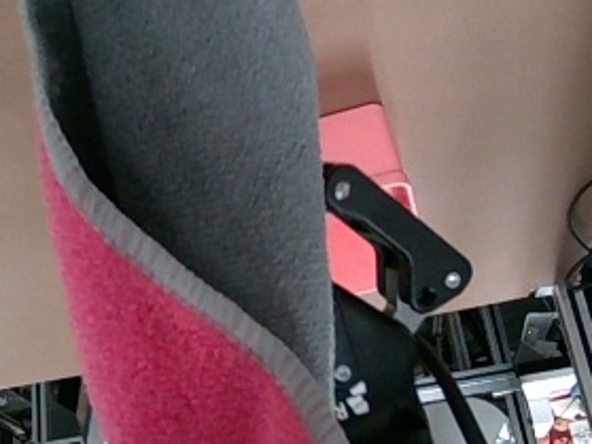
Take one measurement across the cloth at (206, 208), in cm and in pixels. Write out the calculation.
Real span: about 5.8 cm
Edges: (50, 232), (321, 191)
Span in the image = sqrt((321 - 50)^2 + (232 - 191)^2) = 274 px
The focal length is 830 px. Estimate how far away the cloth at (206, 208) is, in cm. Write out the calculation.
Depth = focal length * real span / span in the image = 830 * 5.8 / 274 = 17.6 cm
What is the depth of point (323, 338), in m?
0.17
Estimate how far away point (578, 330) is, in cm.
134.8
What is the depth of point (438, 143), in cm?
88.3
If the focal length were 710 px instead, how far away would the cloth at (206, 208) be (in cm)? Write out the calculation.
Depth = focal length * real span / span in the image = 710 * 5.8 / 274 = 15.0 cm
